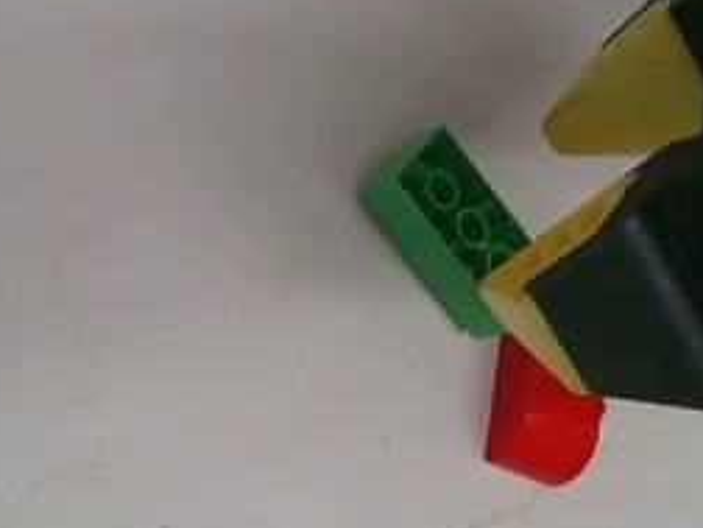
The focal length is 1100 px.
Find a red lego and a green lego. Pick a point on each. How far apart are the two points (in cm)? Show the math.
Red lego: at (545, 426), depth: about 34.9 cm
Green lego: at (433, 202), depth: about 34.9 cm
Offset in the image plane: about 8.0 cm
Depth offset = 34.9 - 34.9 = 0.0 cm
Distance = sqrt(offset in the image plane^2 + depth offset^2) = sqrt(8.0^2 + 0.0^2) = 8.0 cm
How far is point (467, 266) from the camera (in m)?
0.350
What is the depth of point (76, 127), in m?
0.312
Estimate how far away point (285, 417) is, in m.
0.320
